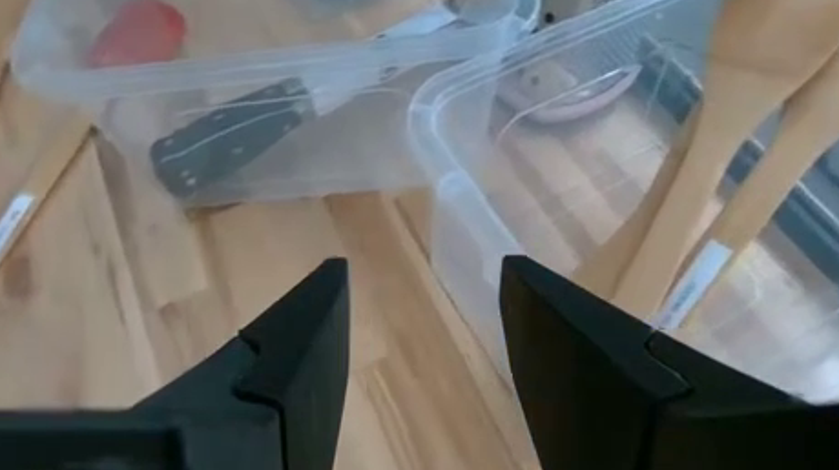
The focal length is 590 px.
1. Measured against the pale wooden utensil at pixel 794,0, does the black handle at pixel 210,148 sit left or right in the frame? Format: JSON
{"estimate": "left"}
2. To be placed on the black handle at pixel 210,148, does the pale wooden utensil at pixel 794,0 have to go down or up in the frame? Format: JSON
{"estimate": "down"}
3. Assess: does a 9 cm forward motion of the gripper leave the fingertips short of the pale wooden utensil at pixel 794,0? Format: JSON
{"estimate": true}
